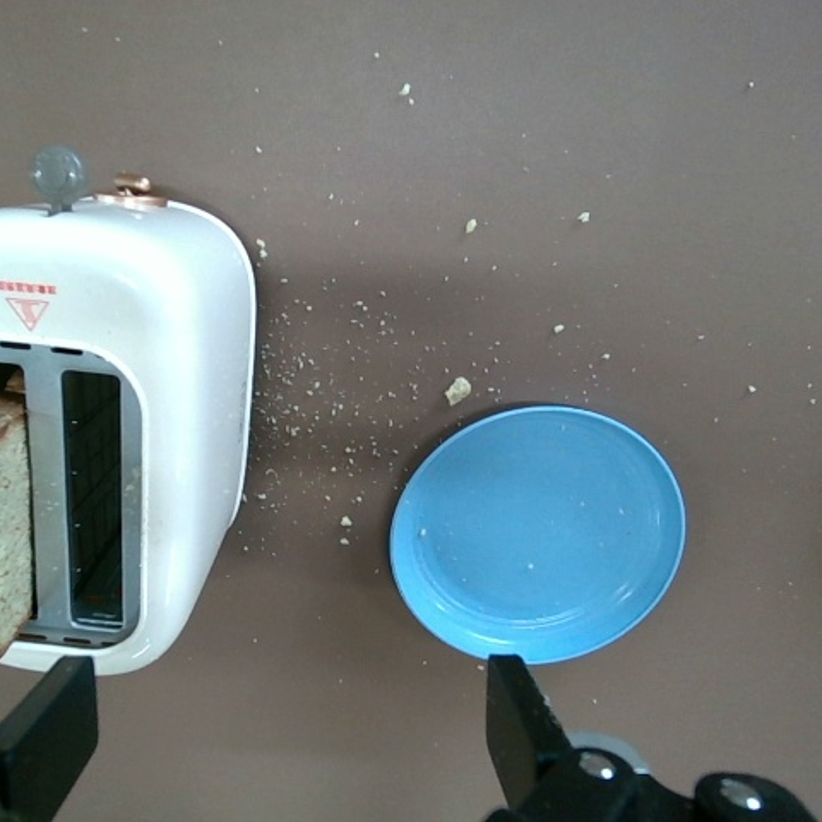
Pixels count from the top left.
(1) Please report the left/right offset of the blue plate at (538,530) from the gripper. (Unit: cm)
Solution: It comes to 15.2 centimetres to the right.
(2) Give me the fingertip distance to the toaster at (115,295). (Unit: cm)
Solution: 16.7 centimetres, roughly.
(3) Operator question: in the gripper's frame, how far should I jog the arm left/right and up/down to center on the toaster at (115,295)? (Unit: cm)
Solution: Shift 7.7 centimetres to the left and 10.2 centimetres up.
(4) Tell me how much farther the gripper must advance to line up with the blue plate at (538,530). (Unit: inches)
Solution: Roughly 11.8 inches.
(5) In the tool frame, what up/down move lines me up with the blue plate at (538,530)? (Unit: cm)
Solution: It's 4.3 centimetres down in the gripper's frame.
